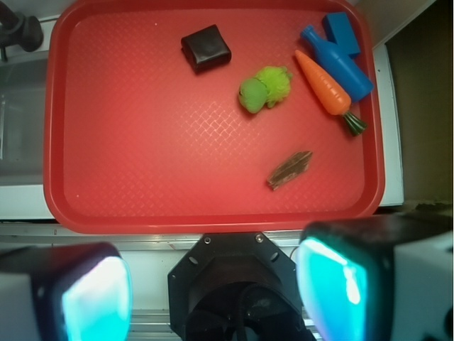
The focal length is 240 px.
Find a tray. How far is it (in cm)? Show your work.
Pixel: (142, 163)
Edge pixels: (45, 116), (379, 116)
Size in pixels = 379 - 45 = 334 px
Real size ≈ 41.8 cm
Depth = focal length * real size / size in pixels = 240 * 41.8 / 334 = 30.0 cm
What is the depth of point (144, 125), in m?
0.295
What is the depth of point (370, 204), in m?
0.281
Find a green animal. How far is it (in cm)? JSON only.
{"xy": [264, 89], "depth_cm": 27.6}
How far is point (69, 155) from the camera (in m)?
0.291
